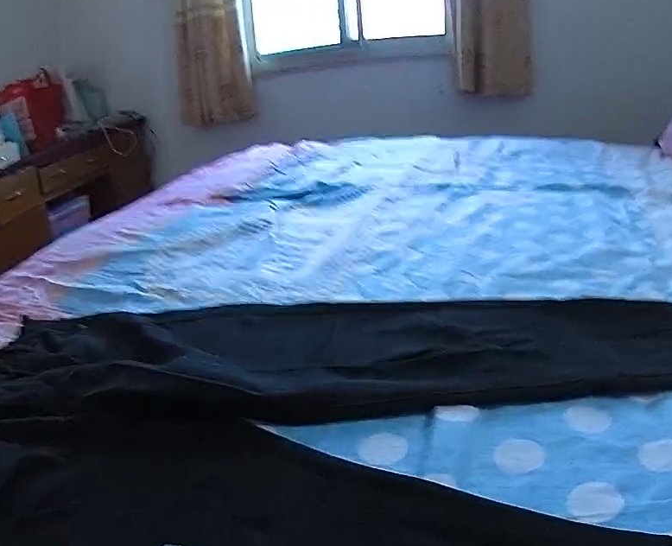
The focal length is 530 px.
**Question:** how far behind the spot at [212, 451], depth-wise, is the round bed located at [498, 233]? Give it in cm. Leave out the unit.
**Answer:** 31

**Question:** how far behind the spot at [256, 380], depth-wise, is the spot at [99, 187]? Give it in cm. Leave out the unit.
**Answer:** 190

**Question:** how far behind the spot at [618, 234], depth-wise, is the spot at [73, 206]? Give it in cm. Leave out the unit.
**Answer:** 148

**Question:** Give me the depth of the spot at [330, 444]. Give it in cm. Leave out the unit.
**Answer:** 32

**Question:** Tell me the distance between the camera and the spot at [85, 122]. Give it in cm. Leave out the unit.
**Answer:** 235

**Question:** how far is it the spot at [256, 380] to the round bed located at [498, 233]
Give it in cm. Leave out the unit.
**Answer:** 39

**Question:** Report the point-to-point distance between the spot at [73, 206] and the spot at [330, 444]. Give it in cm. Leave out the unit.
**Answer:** 215

